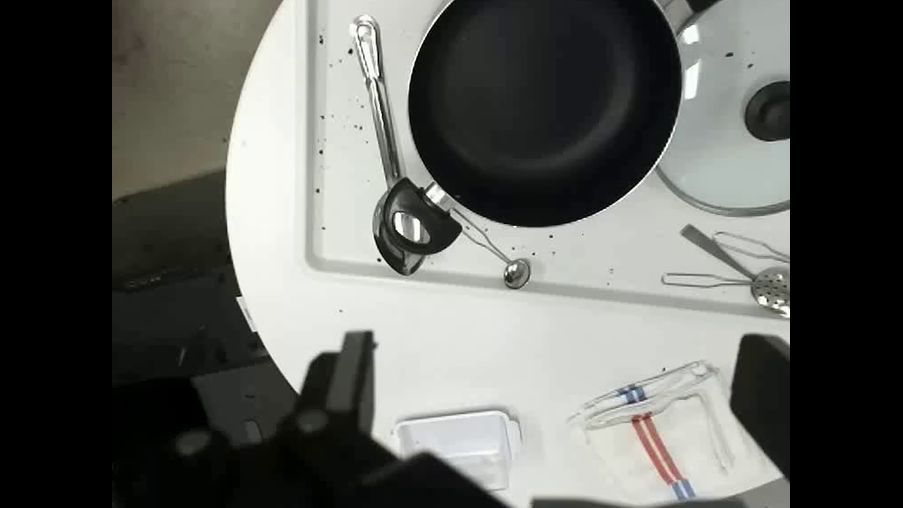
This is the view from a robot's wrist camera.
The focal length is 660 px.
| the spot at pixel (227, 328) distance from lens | 1.17 metres |
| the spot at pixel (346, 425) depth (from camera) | 0.11 metres |
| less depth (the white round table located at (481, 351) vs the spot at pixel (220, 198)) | the white round table located at (481, 351) |
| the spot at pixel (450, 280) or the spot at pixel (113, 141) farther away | the spot at pixel (113, 141) |
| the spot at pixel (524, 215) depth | 0.70 metres |
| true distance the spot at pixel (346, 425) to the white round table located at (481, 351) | 0.75 metres |
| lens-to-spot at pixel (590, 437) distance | 0.90 metres |
